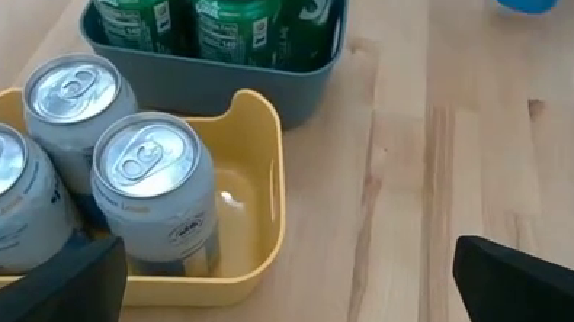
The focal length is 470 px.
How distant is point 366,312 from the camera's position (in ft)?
1.071

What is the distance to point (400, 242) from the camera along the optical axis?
361mm

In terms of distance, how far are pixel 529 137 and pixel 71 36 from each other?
0.450 meters

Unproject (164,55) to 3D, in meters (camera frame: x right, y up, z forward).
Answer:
(-0.090, 0.078, 0.344)

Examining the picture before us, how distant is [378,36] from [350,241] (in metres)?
0.243

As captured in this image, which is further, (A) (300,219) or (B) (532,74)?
(B) (532,74)

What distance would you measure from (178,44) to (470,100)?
27.5cm

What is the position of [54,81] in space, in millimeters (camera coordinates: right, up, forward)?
(-133, 45, 261)

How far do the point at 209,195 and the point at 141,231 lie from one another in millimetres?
42

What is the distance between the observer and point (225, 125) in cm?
34.8

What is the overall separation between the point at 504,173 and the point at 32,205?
36.0 centimetres

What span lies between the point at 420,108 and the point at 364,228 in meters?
0.144

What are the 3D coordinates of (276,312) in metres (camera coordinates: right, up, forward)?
(-0.007, -0.105, 0.321)

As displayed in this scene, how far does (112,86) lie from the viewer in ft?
0.862

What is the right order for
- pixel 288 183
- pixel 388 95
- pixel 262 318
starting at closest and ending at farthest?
pixel 262 318 < pixel 288 183 < pixel 388 95

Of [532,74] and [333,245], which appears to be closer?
[333,245]

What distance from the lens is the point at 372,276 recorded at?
34.3 centimetres

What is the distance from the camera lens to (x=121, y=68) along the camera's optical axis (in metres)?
0.362

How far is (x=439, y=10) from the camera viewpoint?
21.17 inches

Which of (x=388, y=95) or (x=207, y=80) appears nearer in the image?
(x=207, y=80)

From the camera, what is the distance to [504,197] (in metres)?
0.395

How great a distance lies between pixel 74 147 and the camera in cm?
24.9

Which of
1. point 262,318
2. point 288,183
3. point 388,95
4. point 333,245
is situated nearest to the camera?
point 262,318
